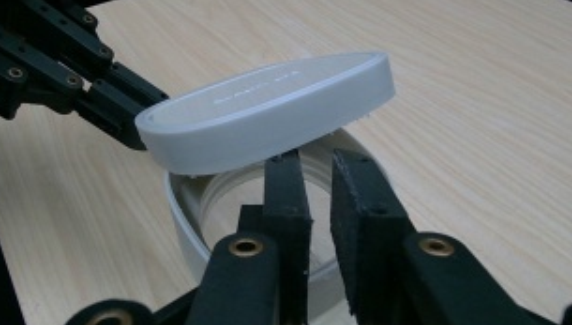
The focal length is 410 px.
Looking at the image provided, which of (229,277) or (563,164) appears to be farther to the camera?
(563,164)

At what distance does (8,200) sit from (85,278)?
0.088 m

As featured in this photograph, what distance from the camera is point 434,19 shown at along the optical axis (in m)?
0.429

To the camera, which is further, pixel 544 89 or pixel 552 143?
pixel 544 89

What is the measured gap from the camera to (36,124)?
31.0 centimetres

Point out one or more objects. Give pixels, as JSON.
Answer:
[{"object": "lid", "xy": [267, 111]}, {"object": "jar", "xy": [205, 215]}]

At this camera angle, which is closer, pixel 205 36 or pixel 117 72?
pixel 117 72

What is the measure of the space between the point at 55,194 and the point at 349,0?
1.156 ft

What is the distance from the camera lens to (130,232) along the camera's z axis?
0.248 metres

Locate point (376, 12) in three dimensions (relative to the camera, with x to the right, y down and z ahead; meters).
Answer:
(0.096, -0.161, 0.436)

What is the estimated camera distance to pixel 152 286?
0.226 m

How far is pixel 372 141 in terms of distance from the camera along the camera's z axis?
1.002 feet

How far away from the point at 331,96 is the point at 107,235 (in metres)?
0.193

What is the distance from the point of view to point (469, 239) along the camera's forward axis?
252 millimetres

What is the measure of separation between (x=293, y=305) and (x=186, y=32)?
371 mm

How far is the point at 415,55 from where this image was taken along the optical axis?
0.384 meters

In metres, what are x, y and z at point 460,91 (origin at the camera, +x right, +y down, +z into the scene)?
(0.149, -0.061, 0.350)

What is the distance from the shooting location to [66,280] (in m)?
0.227
